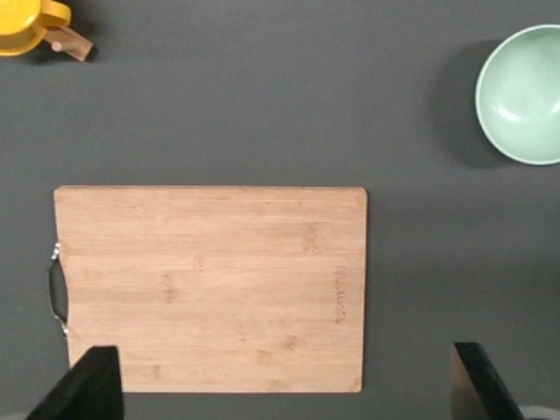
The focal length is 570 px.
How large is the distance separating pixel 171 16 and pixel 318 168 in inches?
8.57

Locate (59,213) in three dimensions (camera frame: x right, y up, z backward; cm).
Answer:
(-23.4, -0.3, -62.3)

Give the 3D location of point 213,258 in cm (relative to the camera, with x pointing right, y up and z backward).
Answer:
(-7.1, -5.2, -62.6)

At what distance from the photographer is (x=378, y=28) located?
1.845 ft

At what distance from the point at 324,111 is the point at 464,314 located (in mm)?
282

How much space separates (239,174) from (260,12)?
170 millimetres

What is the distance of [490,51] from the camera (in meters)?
0.562

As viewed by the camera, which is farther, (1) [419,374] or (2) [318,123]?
(1) [419,374]

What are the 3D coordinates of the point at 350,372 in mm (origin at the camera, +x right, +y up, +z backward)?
(82, -185, -656)

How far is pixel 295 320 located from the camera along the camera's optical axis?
640 millimetres

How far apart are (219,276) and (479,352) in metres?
0.504

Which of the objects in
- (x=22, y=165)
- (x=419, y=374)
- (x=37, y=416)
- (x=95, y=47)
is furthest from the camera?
(x=419, y=374)

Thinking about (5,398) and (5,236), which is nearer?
(5,236)

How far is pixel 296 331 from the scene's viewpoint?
644mm

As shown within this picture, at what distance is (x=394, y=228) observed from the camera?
61.8 cm

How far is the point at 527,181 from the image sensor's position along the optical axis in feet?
1.955

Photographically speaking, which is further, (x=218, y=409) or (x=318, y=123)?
(x=218, y=409)

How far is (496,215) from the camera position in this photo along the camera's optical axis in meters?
0.608

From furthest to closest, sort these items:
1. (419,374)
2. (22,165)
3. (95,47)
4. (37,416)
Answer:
1. (419,374)
2. (22,165)
3. (95,47)
4. (37,416)

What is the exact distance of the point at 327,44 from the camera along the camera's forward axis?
0.570m

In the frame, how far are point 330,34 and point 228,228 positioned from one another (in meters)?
0.231

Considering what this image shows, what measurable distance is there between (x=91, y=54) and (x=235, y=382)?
1.289 feet

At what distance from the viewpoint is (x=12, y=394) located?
0.697 metres
